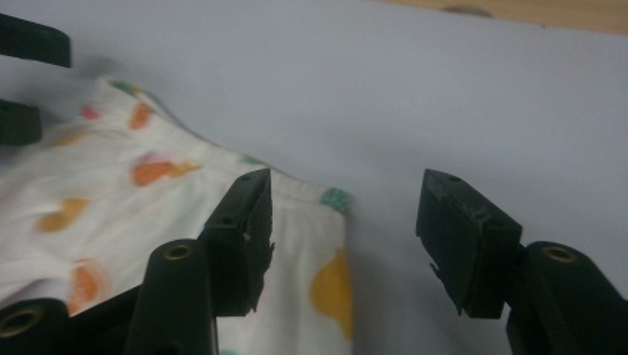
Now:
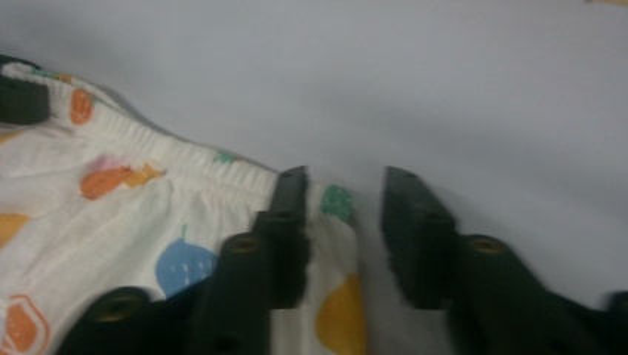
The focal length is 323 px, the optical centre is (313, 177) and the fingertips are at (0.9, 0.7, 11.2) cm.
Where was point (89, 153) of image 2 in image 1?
[140, 150]
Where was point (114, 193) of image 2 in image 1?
[159, 181]
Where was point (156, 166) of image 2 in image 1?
[193, 162]
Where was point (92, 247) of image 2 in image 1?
[141, 224]
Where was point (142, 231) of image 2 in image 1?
[182, 213]
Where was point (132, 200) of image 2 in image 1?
[173, 188]
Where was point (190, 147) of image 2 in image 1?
[222, 150]
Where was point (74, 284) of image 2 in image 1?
[128, 252]
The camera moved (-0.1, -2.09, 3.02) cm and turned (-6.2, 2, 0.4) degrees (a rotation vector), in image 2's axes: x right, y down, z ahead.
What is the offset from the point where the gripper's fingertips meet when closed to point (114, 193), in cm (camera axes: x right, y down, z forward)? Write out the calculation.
In image 1: (159, 181)
Lens distortion: small
With the camera's turn undone = (159, 181) rotated by (6.2, -2, -0.4) degrees = (144, 147)
Disparity in y = 147 - 193 = -46 px
Pixels from centre = 147 - 177 = -30 px
Depth = (focal length * move down - pixels from centre * move ahead) / disparity = (323 * (-2.09) - (-30) * 3.02) / (-46) = (-675.07 - (-90.6)) / (-46) = -584.47 / (-46) = 12.7 cm
Right of the camera = (x - centre x) * depth / focal length = (114 - 313) * 12.7 / 323 = -7.8 cm
Down from the camera = (y - centre y) * depth / focal length = (193 - 177) * 12.7 / 323 = 0.6 cm
From the fingertips = (right, down, depth) - fingertips = (-7.8, 0.6, 12.7) - (0.9, 0.7, 11.2) = (-8.7, -0.1, 1.5) cm
Would closing now pinch that exact spot? no
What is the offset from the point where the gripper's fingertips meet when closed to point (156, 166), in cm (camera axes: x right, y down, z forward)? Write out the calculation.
In image 1: (193, 162)
Lens distortion: small
With the camera's turn undone = (193, 162) rotated by (6.2, -2, -0.4) degrees = (178, 127)
Disparity in y = 127 - 166 = -39 px
Pixels from centre = 127 - 177 = -50 px
Depth = (focal length * move down - pixels from centre * move ahead) / disparity = (323 * (-2.09) - (-50) * 3.02) / (-39) = (-675.07 - (-151)) / (-39) = -524.07 / (-39) = 13.4 cm
Right of the camera = (x - centre x) * depth / focal length = (156 - 313) * 13.4 / 323 = -6.5 cm
Down from the camera = (y - centre y) * depth / focal length = (166 - 177) * 13.4 / 323 = -0.5 cm
From the fingertips = (right, down, depth) - fingertips = (-6.5, -0.5, 13.4) - (0.9, 0.7, 11.2) = (-7.4, -1.2, 2.2) cm
Would closing now pinch that exact spot? no
